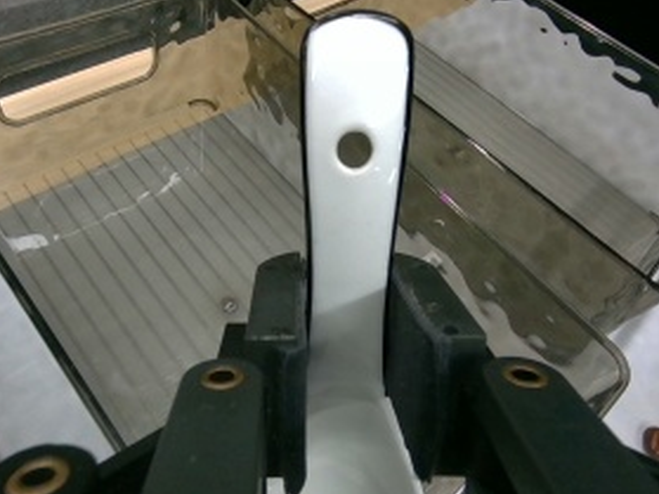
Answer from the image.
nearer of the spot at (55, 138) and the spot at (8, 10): the spot at (55, 138)
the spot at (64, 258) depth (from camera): 24.0 cm
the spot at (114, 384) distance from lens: 21.4 cm
